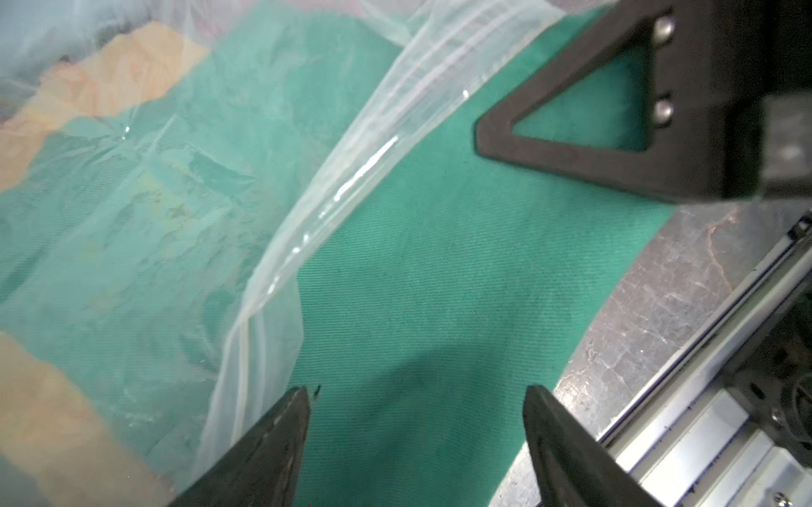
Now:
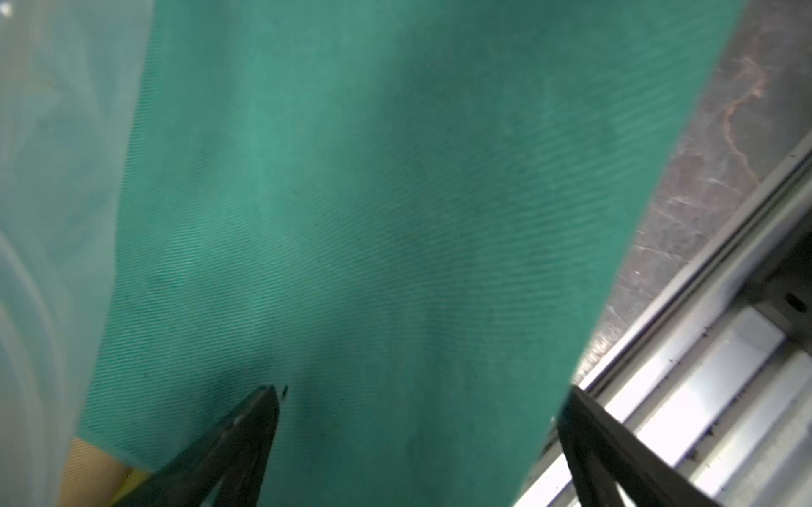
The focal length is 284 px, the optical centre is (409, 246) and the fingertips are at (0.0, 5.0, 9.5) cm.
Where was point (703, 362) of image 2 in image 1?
[689, 431]
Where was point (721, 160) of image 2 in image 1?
[705, 268]
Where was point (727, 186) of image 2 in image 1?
[709, 289]
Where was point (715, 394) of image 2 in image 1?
[697, 458]
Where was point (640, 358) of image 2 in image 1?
[642, 423]
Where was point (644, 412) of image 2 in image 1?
[644, 468]
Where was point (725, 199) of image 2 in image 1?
[707, 300]
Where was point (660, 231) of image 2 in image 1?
[660, 319]
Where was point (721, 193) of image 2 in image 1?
[705, 295]
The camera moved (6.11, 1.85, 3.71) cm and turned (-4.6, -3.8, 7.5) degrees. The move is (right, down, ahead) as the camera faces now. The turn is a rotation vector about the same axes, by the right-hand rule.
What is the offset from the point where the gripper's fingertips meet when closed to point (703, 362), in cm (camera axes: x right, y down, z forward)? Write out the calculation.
In image 1: (689, 431)
Lens distortion: small
Corrected for the turn = (689, 431) rotated by (4.6, 3.8, -7.5) degrees = (737, 373)
Disparity in x = 737 - 703 = 34 px
Pixels from centre = 737 - 409 = 328 px
Depth = (focal length * move right - pixels from centre * move ahead) / disparity = (284 * 6.11 - 328 * 3.71) / 34 = (1735.24 - 1216.88) / 34 = 518.36 / 34 = 15.2 cm
Right of the camera ≈ 15.8 cm
Down from the camera ≈ 5.9 cm
From the fingertips = (right, down, depth) - fingertips = (15.8, 5.9, 15.2) - (0.0, 5.0, 9.5) = (15.8, 0.9, 5.7) cm
Between the fingers? no
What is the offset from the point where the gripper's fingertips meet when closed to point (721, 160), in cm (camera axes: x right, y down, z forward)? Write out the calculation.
In image 1: (705, 268)
Lens distortion: small, but non-square pixels can throw off triangulation
Depth by eye ≈ 19.1 cm
Right of the camera ≈ 21.1 cm
Down from the camera ≈ -5.5 cm
From the fingertips = (right, down, depth) - fingertips = (21.1, -5.5, 19.1) - (0.0, 5.0, 9.5) = (21.1, -10.5, 9.6) cm
Between the fingers? no
